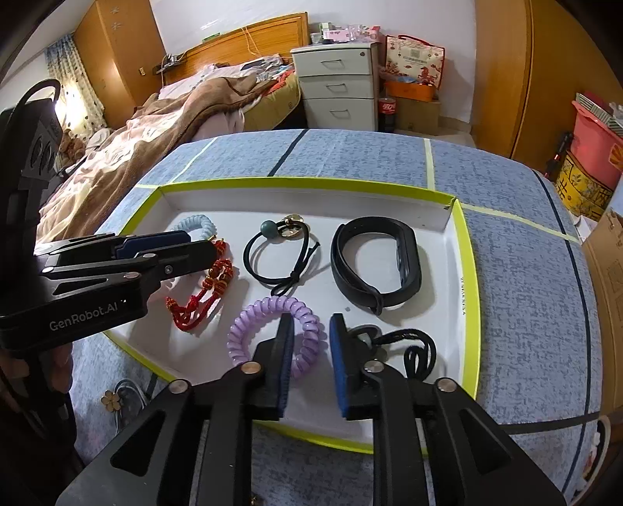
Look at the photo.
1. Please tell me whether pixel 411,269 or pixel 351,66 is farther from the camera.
Pixel 351,66.
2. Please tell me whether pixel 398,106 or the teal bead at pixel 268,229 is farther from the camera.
Pixel 398,106.
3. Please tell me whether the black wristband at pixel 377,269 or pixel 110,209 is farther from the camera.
Pixel 110,209.
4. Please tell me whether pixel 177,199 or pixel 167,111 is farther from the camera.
Pixel 167,111.
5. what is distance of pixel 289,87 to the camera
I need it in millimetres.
971 mm.
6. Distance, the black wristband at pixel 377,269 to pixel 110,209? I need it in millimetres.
617 mm.
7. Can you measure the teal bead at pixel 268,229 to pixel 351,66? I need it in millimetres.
1143 mm.
